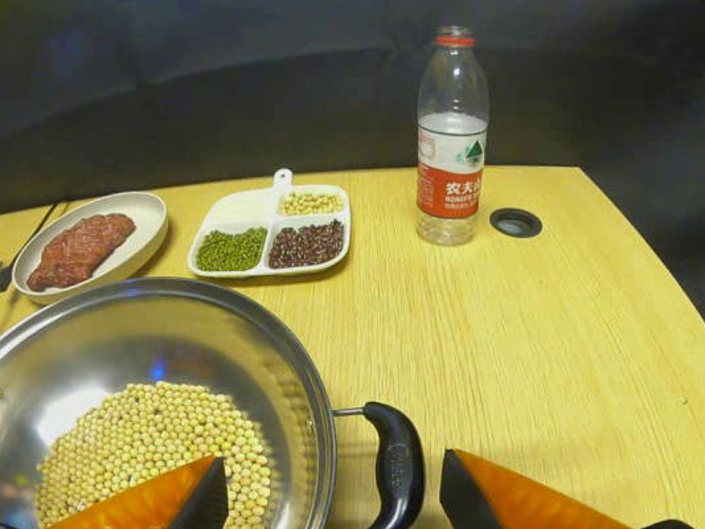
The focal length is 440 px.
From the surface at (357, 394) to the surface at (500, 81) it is 16.6 inches.
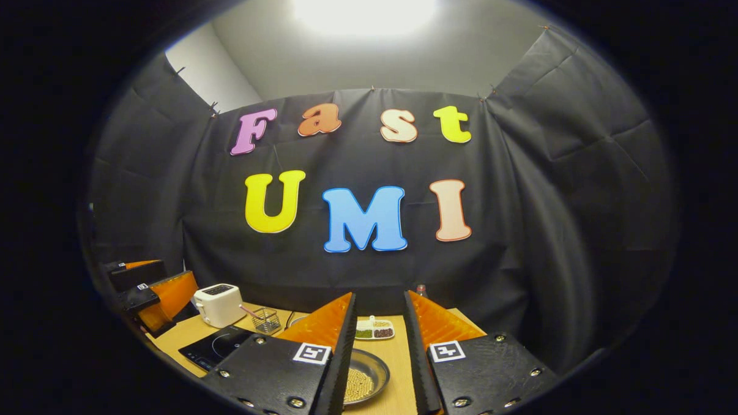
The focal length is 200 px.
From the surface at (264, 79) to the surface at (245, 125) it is 74.5 inches.
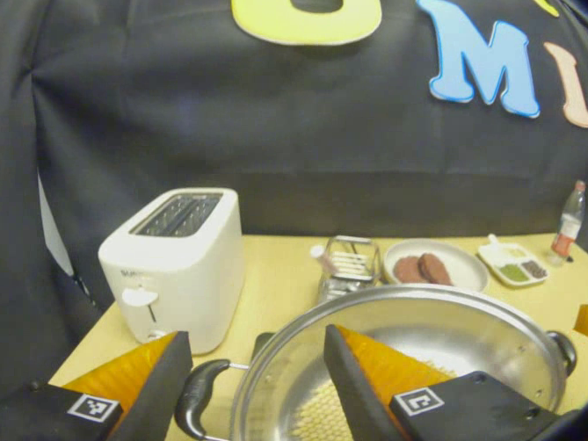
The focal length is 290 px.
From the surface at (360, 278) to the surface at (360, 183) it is 11.4 inches.
